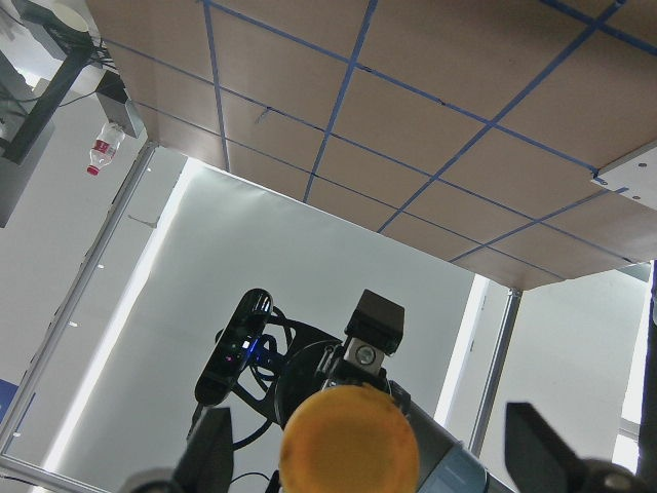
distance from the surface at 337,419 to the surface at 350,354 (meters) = 0.07
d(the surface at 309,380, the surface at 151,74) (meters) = 0.90
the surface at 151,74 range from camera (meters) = 1.01
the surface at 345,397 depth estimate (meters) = 0.21
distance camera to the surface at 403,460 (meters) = 0.19
